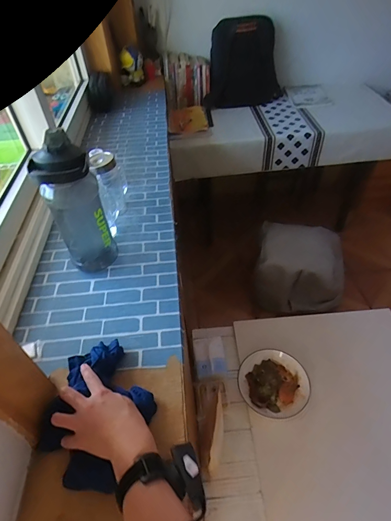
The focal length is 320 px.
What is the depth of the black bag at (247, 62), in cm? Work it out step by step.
Opposite edges: (240, 16), (240, 107)
Physical span ~ 43.5 cm
Span in pixels = 107 - 16 = 91 px
Distance = focal length * physical span / span in pixels = 320 * 43.5 / 91 = 153.0 cm
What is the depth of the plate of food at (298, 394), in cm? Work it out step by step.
Opposite edges: (237, 384), (310, 384)
Physical span ~ 21.3 cm
Span in pixels = 310 - 237 = 73 px
Distance = focal length * physical span / span in pixels = 320 * 21.3 / 73 = 93.4 cm
